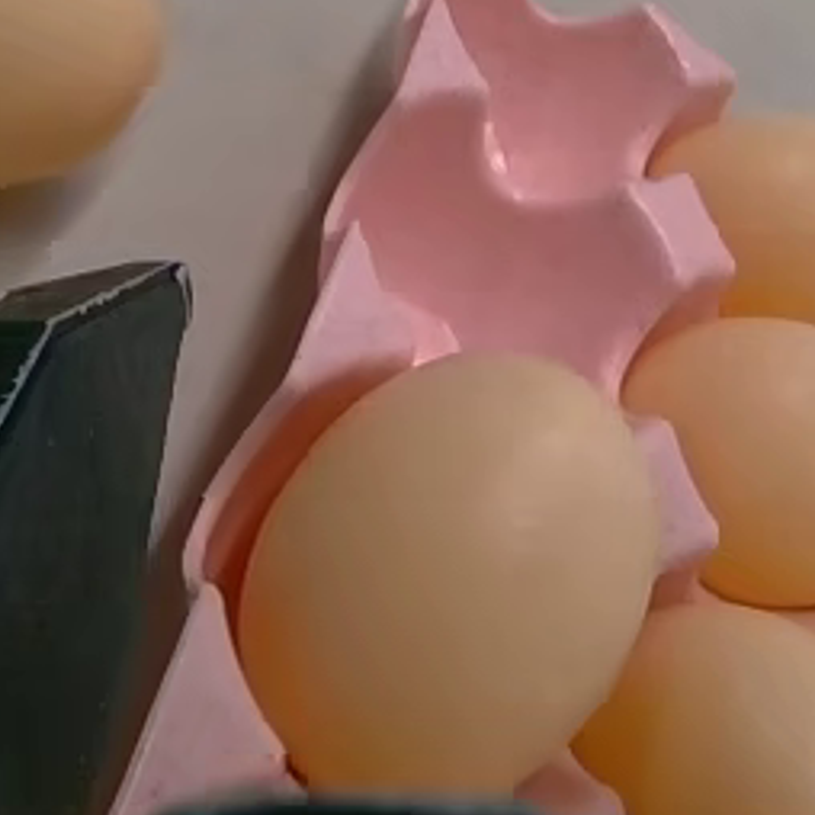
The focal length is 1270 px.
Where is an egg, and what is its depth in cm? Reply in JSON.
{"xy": [450, 566], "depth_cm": 11.9}
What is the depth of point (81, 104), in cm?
13.6
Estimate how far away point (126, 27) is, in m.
0.140
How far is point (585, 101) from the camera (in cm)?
20.8
